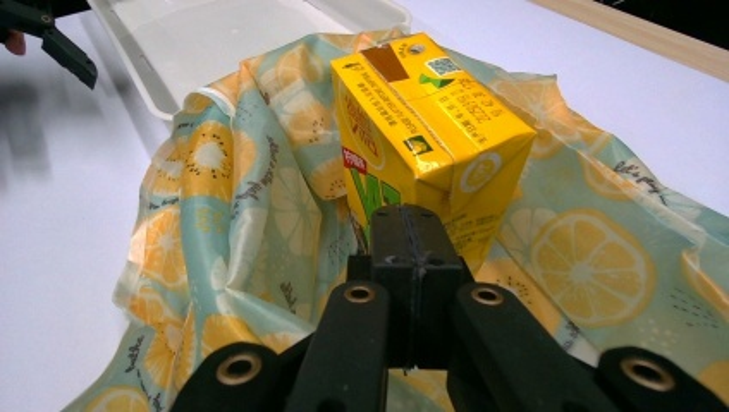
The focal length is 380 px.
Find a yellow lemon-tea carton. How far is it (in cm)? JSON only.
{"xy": [435, 141], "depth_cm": 10.6}
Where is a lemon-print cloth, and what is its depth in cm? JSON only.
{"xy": [609, 254], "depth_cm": 14.4}
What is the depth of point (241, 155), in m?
0.147
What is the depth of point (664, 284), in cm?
13.3
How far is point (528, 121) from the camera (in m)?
0.173
